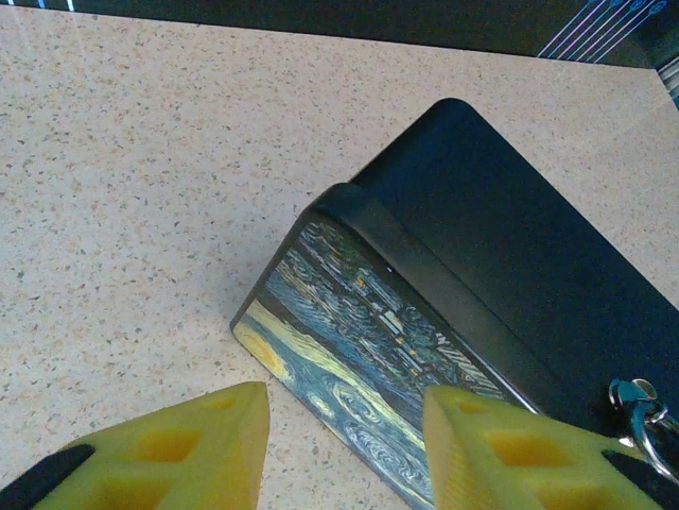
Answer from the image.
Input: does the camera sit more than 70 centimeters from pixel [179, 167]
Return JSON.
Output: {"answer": false}
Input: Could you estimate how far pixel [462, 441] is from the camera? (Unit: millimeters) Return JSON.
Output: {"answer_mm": 66}
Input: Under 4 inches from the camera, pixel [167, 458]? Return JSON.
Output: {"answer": true}
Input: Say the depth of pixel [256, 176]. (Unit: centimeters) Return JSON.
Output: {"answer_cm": 31.6}
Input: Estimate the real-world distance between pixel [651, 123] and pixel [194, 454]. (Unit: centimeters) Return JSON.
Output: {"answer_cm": 70.0}
